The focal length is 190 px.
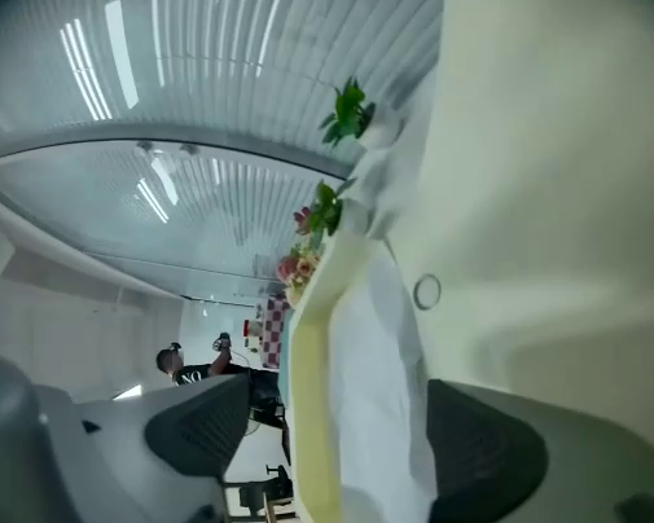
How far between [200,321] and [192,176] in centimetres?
413.6

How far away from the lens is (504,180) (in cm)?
10.3

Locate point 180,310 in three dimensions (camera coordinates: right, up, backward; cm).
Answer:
(-306.9, -95.6, -347.7)

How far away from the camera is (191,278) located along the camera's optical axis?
5.407 feet

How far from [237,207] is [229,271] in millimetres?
857

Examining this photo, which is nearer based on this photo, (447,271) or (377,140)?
(447,271)

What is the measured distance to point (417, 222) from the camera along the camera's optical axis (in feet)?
0.603

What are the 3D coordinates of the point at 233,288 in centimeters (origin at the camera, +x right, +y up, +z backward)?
(-97.1, -26.4, -191.7)

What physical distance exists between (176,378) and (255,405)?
711 mm

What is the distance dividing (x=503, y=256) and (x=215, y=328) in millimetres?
4473

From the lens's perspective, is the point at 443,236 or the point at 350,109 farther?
the point at 350,109

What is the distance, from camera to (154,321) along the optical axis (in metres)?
3.232

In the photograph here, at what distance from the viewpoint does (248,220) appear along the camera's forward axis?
646 millimetres

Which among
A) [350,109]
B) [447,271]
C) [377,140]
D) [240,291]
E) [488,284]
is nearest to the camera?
[488,284]

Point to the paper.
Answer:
[382, 377]

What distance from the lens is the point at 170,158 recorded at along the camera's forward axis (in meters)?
0.354

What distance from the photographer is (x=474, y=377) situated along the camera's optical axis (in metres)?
0.100

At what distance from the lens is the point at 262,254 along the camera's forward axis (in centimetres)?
95.6
